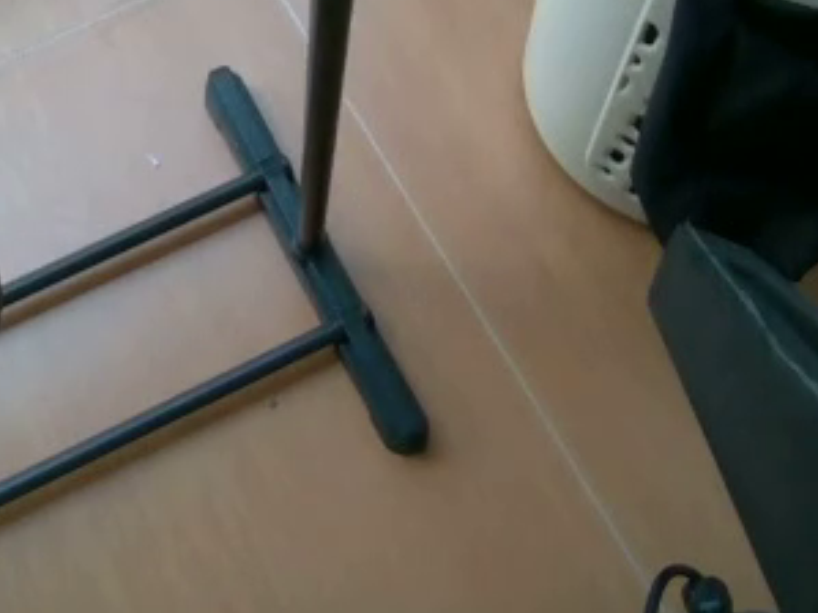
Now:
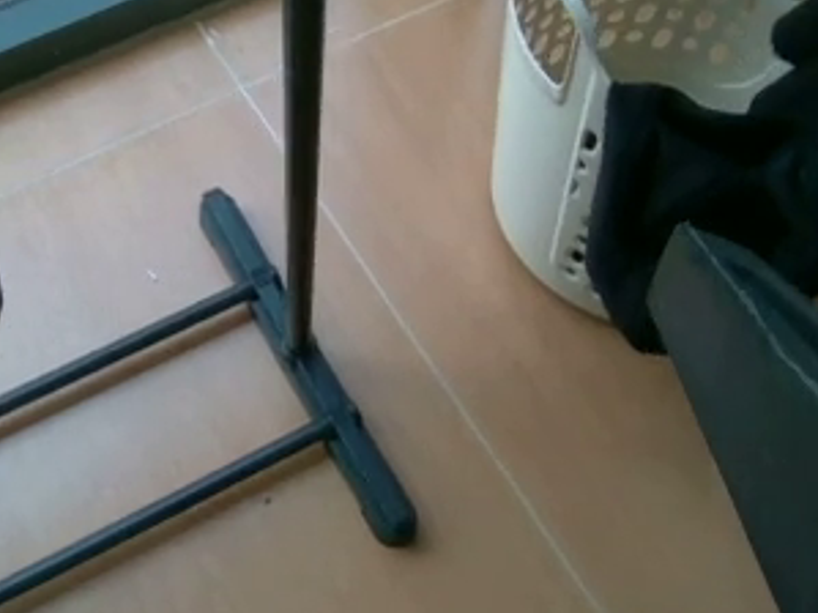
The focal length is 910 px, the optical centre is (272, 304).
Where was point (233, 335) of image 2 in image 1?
[240, 228]
